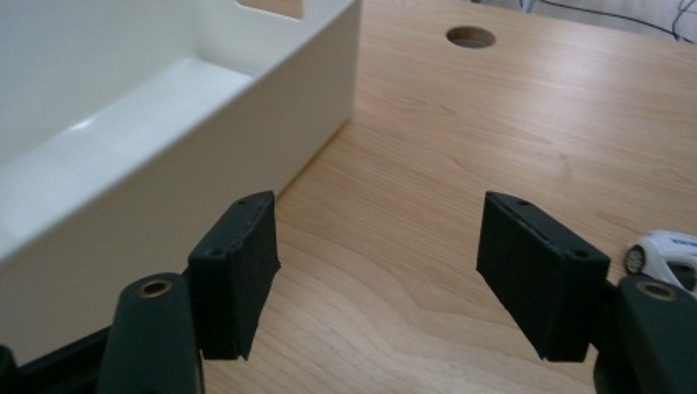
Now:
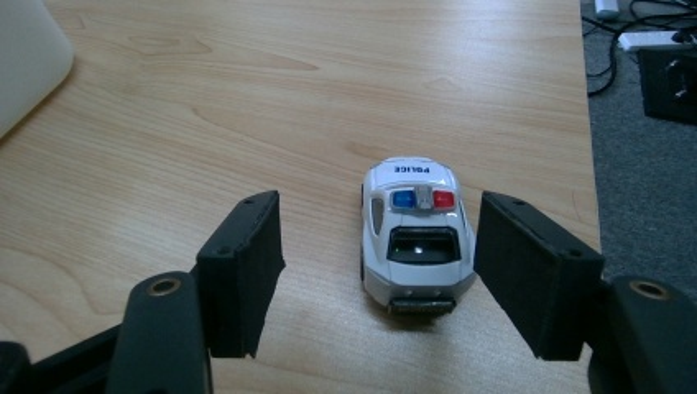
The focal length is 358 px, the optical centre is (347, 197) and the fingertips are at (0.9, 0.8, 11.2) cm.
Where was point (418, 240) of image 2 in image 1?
out of view
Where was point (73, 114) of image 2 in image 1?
[356, 147]
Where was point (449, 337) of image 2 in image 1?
out of view
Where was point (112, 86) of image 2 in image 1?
[382, 130]
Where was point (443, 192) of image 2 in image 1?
out of view
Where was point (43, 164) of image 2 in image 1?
[345, 184]
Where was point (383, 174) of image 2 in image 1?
[665, 243]
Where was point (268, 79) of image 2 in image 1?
[510, 145]
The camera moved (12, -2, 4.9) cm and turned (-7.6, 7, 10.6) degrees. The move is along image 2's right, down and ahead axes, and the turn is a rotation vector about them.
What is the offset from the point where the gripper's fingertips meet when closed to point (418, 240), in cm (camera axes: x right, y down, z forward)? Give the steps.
Match in image 1: out of view, so can't triangulate
Depth ~ 12.1 cm
Right of the camera = (x - centre x) * depth / focal length = (418 - 347) * 12.1 / 358 = 2.4 cm
Down from the camera = (y - centre y) * depth / focal length = (240 - 197) * 12.1 / 358 = 1.5 cm
From the fingertips = (right, down, depth) - fingertips = (2.4, 1.5, 12.1) - (0.9, 0.8, 11.2) = (1.5, 0.7, 0.9) cm
Would the fingertips close on that exact spot? maybe
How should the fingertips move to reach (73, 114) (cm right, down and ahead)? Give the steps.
Match in image 1: (356, 147)
Lens distortion: small
Without the rotation = (356, 147) rotated by (7.6, -7, -10.6) degrees = (298, 100)
Disparity in x = 298 - 73 = 225 px
Pixels from centre = 298 - 347 = -49 px
Depth = (focal length * move right - pixels from centre * move ahead) / disparity = (358 * 12 - (-49) * 4.9) / 225 = (4296 - (-240.1)) / 225 = 4536.1 / 225 = 20.2 cm
Right of the camera ~ -15.6 cm
Down from the camera ~ -4.8 cm
From the fingertips = (right, down, depth) - fingertips = (-15.6, -4.8, 20.2) - (0.9, 0.8, 11.2) = (-16.5, -5.6, 9.0) cm
Would the fingertips close on that exact spot? no
